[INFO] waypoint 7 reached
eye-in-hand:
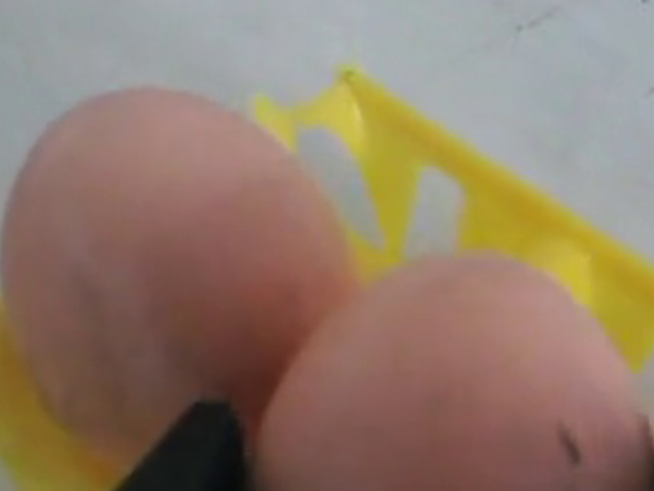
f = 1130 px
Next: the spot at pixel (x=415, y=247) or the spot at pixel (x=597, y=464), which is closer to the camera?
the spot at pixel (x=597, y=464)
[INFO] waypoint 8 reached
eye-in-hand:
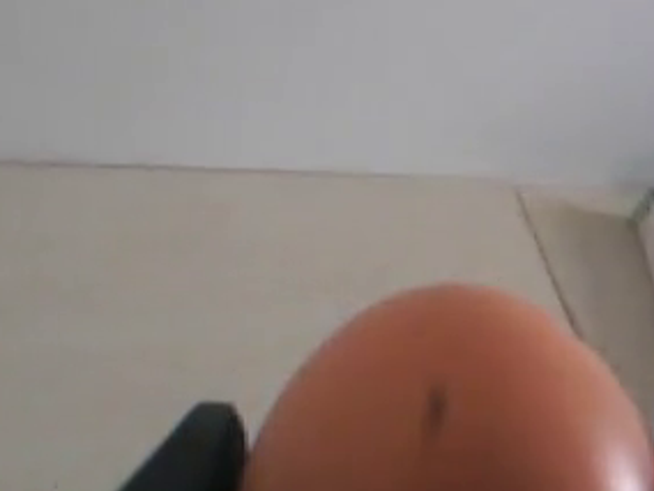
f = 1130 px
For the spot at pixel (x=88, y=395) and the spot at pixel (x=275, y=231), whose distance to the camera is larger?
the spot at pixel (x=275, y=231)
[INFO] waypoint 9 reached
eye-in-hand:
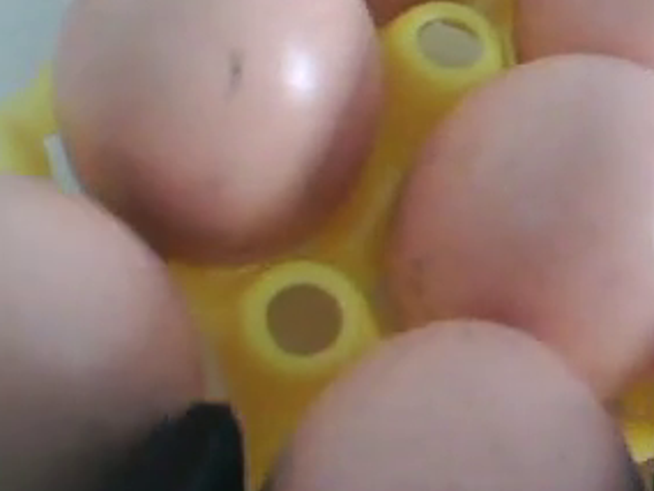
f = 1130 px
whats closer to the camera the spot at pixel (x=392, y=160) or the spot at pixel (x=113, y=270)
the spot at pixel (x=113, y=270)
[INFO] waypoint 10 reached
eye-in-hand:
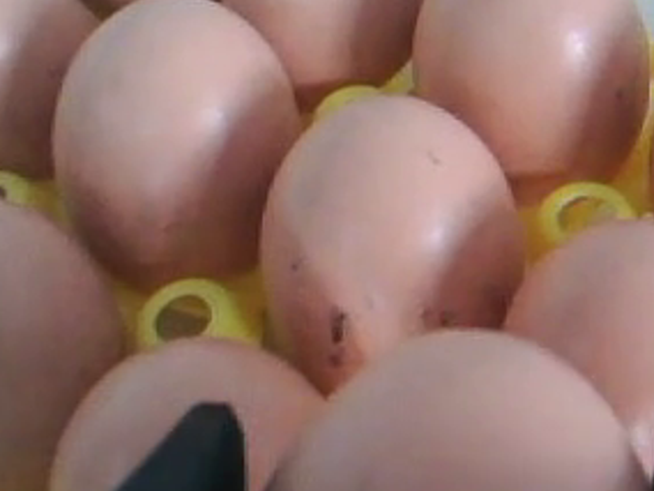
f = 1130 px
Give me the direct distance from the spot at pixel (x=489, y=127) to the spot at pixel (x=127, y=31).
6.3 cm
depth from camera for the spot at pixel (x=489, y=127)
18.9 cm
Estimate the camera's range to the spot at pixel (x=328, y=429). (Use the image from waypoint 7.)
10.1 cm
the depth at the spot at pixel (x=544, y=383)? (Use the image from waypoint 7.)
10.0 cm
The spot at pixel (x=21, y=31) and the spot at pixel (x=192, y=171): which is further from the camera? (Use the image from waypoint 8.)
the spot at pixel (x=192, y=171)
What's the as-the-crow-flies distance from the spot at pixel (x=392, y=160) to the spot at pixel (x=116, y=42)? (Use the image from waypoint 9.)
3.7 cm
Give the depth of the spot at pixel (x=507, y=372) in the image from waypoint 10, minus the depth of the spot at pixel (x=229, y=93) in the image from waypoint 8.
-36.4 cm
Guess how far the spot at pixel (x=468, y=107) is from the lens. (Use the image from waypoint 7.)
22.6 cm
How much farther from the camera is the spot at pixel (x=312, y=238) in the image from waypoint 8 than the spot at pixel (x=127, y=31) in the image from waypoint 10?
31.1 cm
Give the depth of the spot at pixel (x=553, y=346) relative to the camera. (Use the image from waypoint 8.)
10.3 cm
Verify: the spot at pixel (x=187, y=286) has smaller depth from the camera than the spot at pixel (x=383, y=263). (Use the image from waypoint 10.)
no
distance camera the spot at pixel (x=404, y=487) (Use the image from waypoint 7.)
9.6 cm
